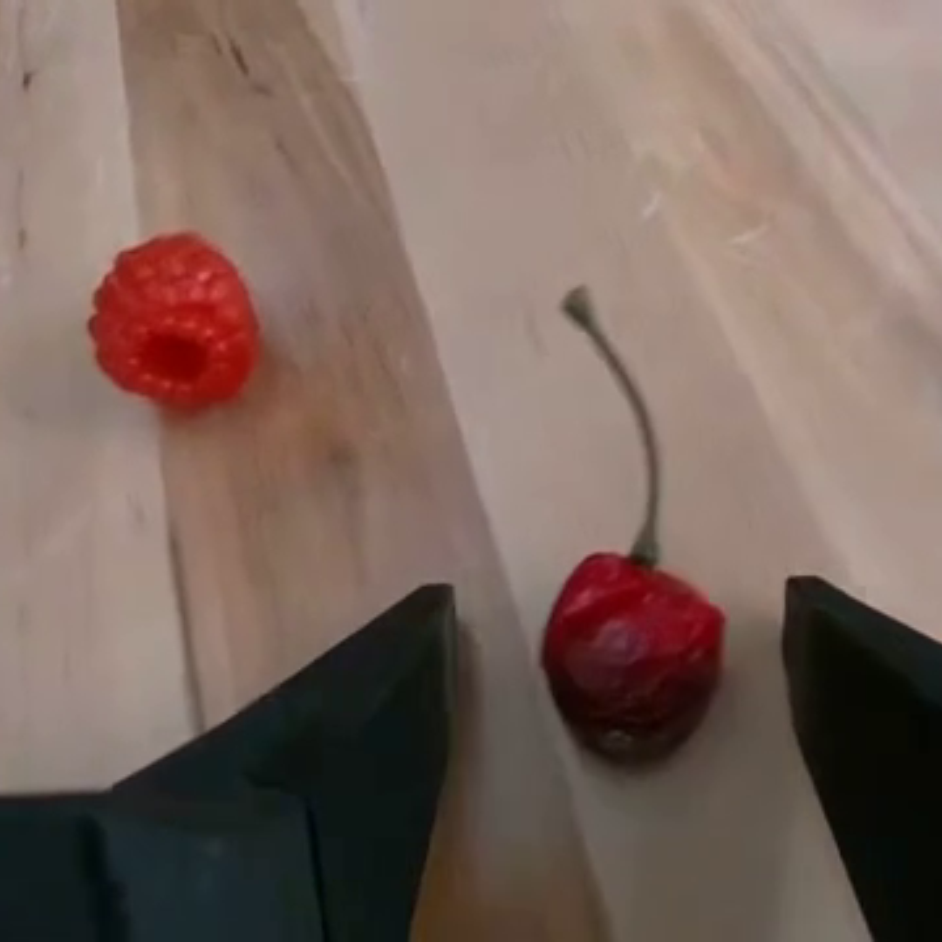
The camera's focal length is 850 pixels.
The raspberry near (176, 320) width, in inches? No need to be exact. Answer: Probably around 1 in.
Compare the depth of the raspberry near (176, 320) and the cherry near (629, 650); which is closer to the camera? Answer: The cherry, by the look of it.
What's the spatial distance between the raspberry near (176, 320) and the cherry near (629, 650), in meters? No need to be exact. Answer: They're about 0.08 m apart.
